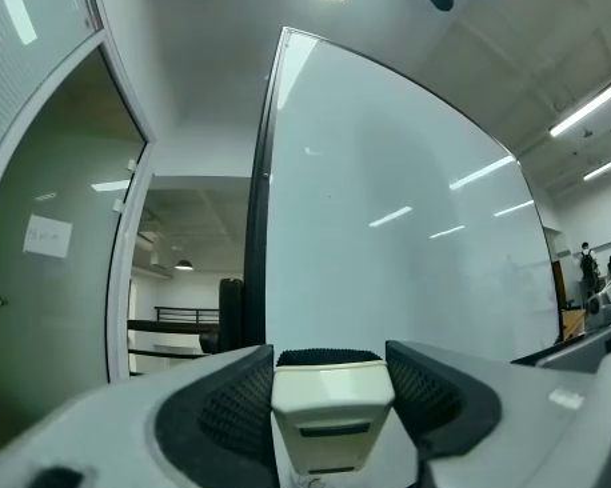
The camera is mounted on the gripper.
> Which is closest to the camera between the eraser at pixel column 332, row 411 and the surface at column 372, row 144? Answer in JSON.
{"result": "eraser at pixel column 332, row 411"}
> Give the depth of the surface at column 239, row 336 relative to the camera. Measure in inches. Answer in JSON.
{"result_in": 6.2}
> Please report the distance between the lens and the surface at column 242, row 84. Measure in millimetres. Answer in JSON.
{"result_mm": 1846}
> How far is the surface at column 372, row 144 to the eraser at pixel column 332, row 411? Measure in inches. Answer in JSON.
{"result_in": 12.9}
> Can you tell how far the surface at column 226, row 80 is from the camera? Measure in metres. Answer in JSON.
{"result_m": 1.810}
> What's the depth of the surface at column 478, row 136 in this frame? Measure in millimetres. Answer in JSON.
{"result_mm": 500}
